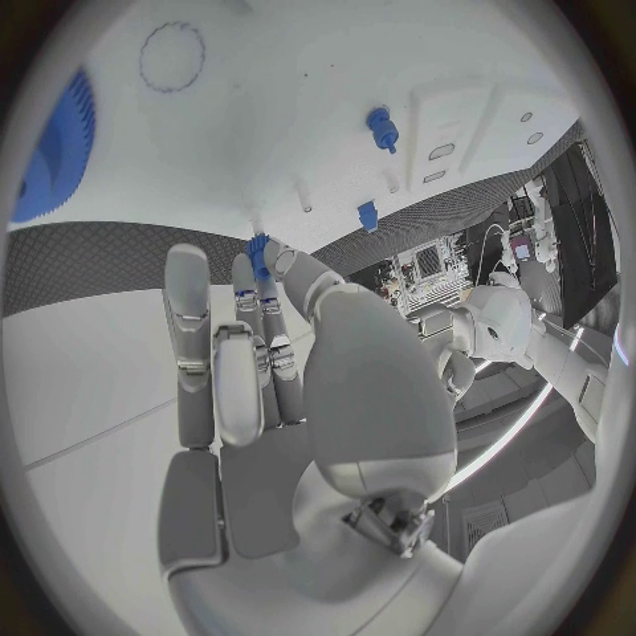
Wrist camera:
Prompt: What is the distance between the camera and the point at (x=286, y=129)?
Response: Roughly 7.4 centimetres.

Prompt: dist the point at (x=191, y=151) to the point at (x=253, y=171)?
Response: 4.1 centimetres

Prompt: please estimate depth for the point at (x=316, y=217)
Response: Close to 18.4 centimetres.

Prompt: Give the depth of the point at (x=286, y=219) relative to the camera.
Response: That's 16.7 centimetres.

